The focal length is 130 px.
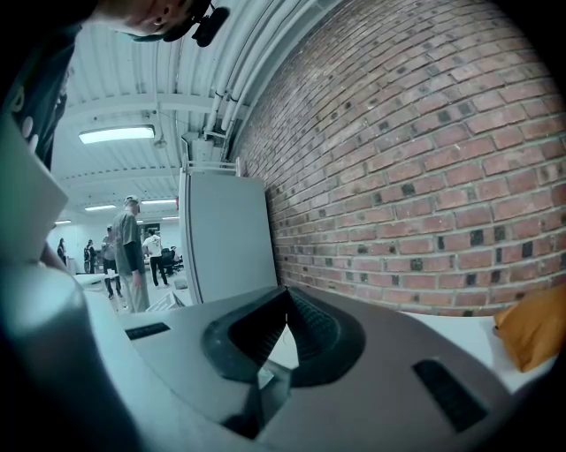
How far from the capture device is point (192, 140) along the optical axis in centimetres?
156.8

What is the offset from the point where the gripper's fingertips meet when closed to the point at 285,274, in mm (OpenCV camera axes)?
(-1, 319, 811)

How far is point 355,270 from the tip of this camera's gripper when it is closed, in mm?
496

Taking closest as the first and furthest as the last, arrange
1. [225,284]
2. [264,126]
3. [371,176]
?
[371,176], [225,284], [264,126]

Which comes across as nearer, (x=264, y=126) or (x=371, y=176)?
(x=371, y=176)

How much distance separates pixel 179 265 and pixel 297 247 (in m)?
5.19

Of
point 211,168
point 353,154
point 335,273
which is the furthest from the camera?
point 211,168

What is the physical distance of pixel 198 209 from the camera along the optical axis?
0.66 m

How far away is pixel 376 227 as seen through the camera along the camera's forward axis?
41.5cm

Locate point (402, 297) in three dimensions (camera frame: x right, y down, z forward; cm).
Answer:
(39.5, 25.5, 33.1)

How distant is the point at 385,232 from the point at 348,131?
1.380 ft

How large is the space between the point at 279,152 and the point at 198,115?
171.1 cm

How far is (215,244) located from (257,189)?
1.504 feet

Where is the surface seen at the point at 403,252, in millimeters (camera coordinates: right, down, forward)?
(374, 95, 340)

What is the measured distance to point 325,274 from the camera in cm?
61.7

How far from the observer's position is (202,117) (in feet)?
4.84

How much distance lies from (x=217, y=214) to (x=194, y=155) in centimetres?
196.4

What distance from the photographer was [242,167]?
1.47 m

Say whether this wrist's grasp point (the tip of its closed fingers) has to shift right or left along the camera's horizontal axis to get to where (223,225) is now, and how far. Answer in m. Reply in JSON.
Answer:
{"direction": "left", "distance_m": 0.360}

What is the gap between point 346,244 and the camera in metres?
0.52

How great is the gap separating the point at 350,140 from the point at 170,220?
520.0cm

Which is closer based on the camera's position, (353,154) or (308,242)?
(353,154)

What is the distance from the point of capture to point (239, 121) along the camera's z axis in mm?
1549

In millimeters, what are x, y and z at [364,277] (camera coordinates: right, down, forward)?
(304, 216, 454)

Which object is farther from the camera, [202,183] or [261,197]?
[261,197]

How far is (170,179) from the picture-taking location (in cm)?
270.2

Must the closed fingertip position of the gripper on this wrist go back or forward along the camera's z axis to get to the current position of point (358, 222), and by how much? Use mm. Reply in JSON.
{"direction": "forward", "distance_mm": 364}
